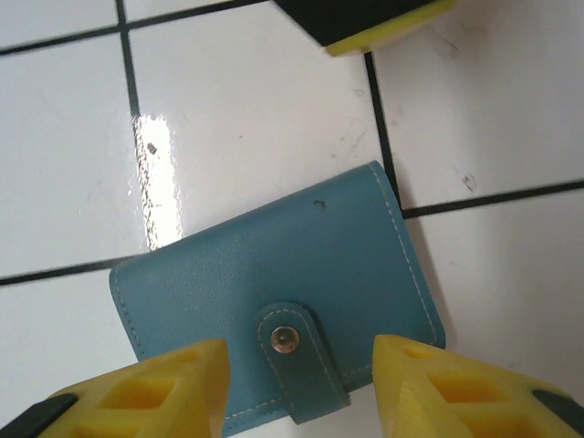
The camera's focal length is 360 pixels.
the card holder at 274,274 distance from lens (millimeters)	125
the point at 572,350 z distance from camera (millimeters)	136
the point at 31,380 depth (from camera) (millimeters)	151
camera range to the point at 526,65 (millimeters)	142
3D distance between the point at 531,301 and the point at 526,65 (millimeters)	93
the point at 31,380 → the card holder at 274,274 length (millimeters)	118
